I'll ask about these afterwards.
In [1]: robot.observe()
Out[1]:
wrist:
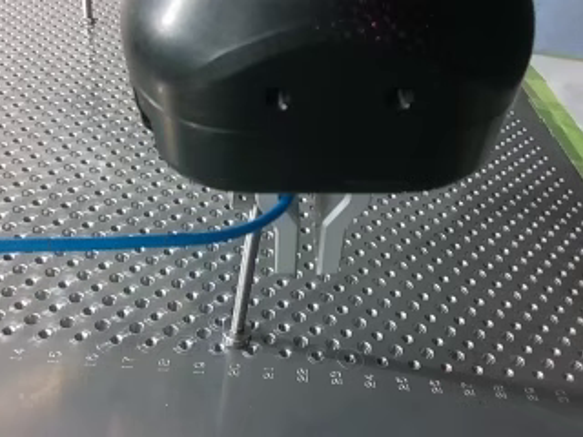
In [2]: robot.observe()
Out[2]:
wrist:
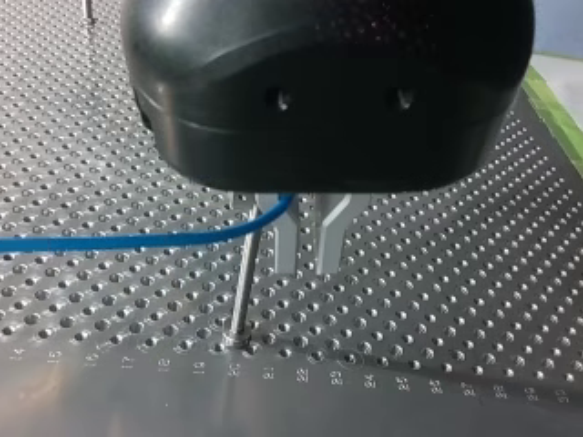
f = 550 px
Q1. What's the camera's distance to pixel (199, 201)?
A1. ~43.3cm.

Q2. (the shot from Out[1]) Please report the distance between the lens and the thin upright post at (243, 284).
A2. ~30.3cm.

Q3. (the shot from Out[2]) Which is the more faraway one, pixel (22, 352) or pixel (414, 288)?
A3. Pixel (414, 288).

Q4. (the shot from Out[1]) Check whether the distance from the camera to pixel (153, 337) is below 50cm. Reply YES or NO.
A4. YES.

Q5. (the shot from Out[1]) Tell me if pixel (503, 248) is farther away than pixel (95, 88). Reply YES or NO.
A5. NO.

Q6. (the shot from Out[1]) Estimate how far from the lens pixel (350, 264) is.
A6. ~40.5cm.

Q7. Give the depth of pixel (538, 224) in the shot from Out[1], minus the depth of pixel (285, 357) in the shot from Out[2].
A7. 16.0cm.

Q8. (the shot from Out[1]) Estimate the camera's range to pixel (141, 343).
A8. ~31.8cm.

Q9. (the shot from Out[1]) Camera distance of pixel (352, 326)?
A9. ~35.6cm.

